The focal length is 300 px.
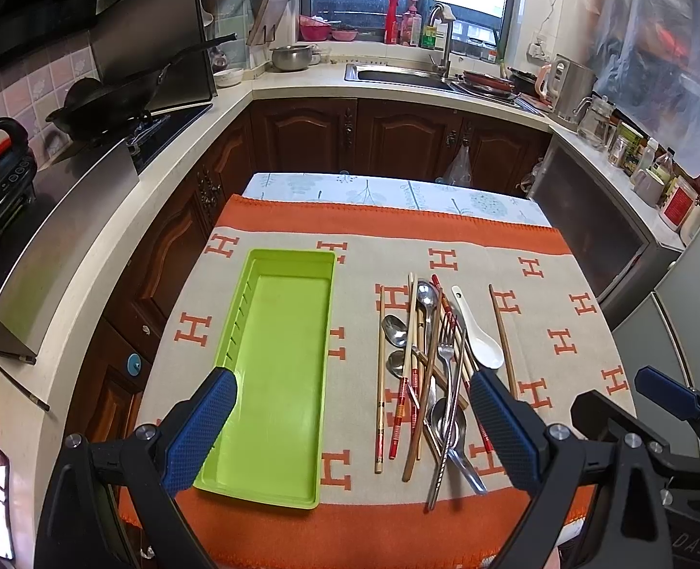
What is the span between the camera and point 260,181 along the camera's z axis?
58.2 centimetres

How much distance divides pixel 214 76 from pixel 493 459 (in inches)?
48.67

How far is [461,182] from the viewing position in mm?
996

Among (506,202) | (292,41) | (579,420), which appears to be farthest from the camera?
(292,41)

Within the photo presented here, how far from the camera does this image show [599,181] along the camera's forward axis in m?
0.621

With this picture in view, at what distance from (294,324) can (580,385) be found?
411 millimetres

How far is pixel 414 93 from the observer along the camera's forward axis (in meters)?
0.795

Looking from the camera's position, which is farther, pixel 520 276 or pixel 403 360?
pixel 520 276

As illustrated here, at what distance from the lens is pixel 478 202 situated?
579 millimetres

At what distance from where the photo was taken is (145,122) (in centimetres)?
55.8

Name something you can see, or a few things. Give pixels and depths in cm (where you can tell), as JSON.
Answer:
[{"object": "empty green tray", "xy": [246, 413], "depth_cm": 28.6}, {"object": "sink", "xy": [400, 73], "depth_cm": 103.6}, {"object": "small table", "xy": [385, 189], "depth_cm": 57.9}, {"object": "white ceramic spoon", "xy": [483, 345], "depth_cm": 35.0}, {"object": "wok", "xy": [101, 103]}]

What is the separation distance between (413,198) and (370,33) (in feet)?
3.758

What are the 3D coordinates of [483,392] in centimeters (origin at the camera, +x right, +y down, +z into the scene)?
(4.9, 4.0, 9.7)

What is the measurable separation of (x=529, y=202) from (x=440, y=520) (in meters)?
0.680

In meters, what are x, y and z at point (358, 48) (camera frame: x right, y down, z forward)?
(0.037, -1.106, 1.074)

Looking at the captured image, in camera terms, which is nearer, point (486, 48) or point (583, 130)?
point (583, 130)

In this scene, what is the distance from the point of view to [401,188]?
0.585 meters

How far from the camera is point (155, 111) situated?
69.4 centimetres
